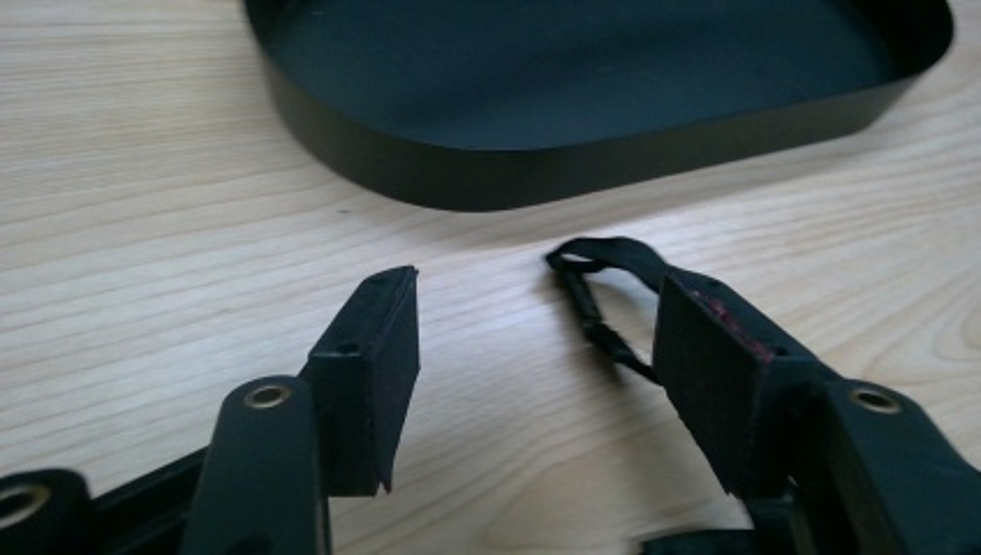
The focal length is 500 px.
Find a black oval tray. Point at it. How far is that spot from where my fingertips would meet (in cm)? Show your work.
Where the fingertips would meet: pixel (533, 311), depth ≈ 11.4 cm
Black oval tray: pixel (496, 105), depth ≈ 19.2 cm
Ahead = object depth − fingertip depth = 19.2 − 11.4 = 7.8 cm
Right of the fingertips ≈ -0.8 cm
Down from the fingertips ≈ -7.4 cm
Straight-line distance = √(ahead² + right² + down²) = √(7.8² + (-0.8)² + (-7.4)²) = 10.8 cm
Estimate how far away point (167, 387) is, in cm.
12.9
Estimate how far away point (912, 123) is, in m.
0.23
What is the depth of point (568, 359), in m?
0.15
